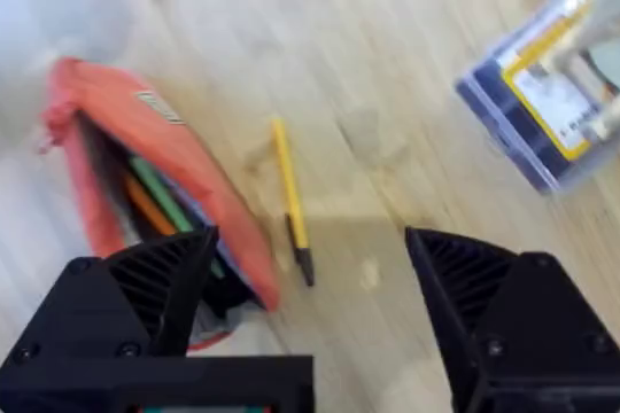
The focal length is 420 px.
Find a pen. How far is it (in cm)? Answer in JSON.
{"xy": [294, 217], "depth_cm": 35.4}
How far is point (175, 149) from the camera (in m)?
0.298
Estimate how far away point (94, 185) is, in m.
0.273
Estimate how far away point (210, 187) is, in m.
0.303
